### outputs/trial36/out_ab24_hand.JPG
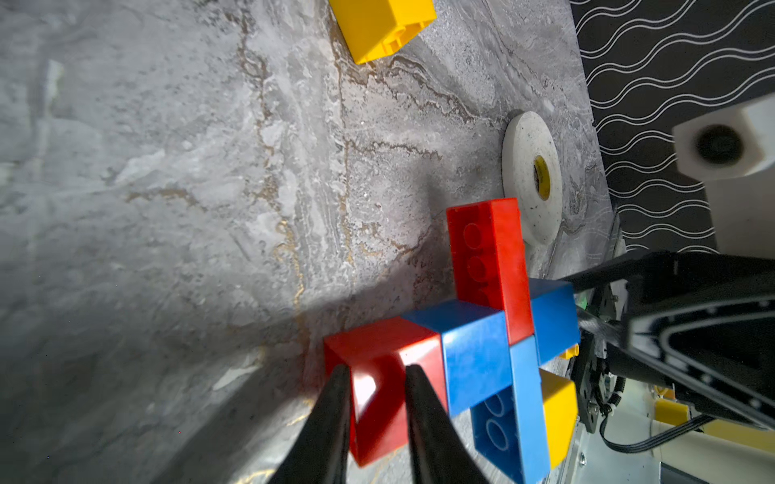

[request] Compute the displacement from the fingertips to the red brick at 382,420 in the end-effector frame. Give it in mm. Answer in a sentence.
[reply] 0 mm to the right, 7 mm down and 8 mm back to get there.
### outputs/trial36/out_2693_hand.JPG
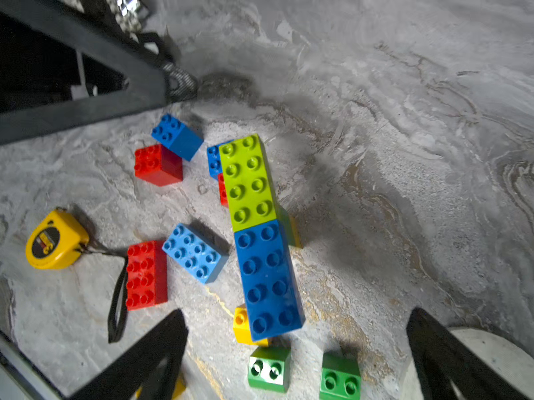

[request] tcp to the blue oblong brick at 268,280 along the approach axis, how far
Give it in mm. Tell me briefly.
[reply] Approx. 43 mm.
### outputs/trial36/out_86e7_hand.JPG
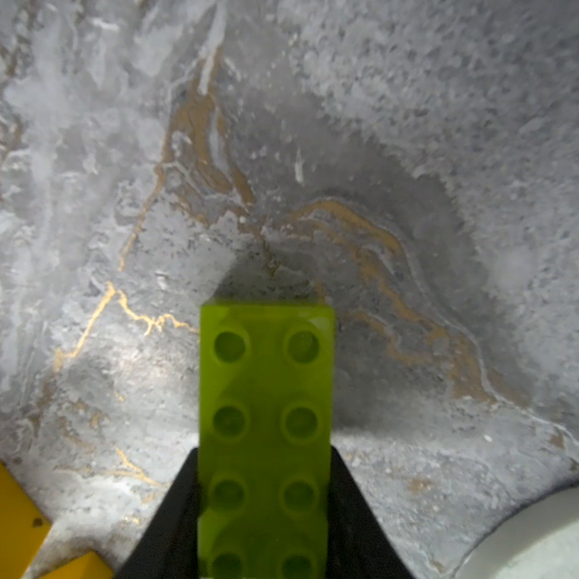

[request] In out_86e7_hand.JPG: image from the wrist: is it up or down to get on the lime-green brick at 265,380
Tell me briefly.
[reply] Up.
